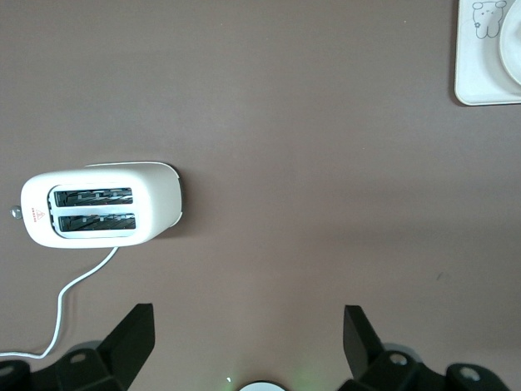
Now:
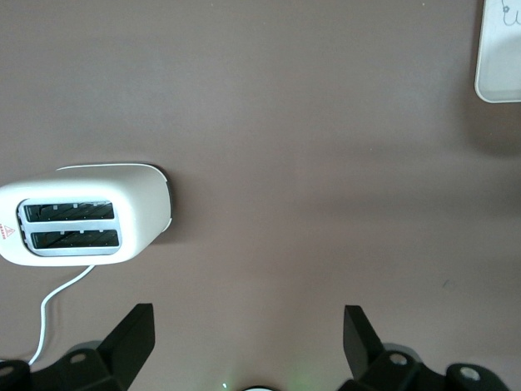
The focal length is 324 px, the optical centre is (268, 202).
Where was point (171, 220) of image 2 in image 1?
[181, 213]
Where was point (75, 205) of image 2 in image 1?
[97, 195]
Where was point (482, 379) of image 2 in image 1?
on the gripper
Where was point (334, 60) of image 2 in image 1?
[329, 69]
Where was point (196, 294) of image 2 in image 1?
[203, 286]
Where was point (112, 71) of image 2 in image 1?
[134, 81]
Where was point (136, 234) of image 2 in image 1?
[151, 219]
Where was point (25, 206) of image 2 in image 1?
[55, 192]
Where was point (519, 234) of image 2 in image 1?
[507, 227]
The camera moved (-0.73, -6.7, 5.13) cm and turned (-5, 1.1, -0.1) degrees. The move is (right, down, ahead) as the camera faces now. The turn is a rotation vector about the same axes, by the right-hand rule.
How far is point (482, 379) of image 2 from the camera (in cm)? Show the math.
Same point in image 1: it moves with the camera, so can't triangulate
Depth ≈ 9.3 cm
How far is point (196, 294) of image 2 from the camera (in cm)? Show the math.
Same point in image 1: (203, 286)
Lens distortion: small
Corrected for the turn = (203, 286) rotated by (5, -1.1, 0.1) degrees = (198, 257)
Shift in y = 257 - 294 = -37 px
Pixels from centre = 257 - 202 = 55 px
Depth = (focal length * move down - pixels from centre * move ahead) / shift = (324 * (-6.7) - 55 * 5.13) / (-37) = (-2170.8 - 282.15) / (-37) = -2452.95 / (-37) = 66.3 cm
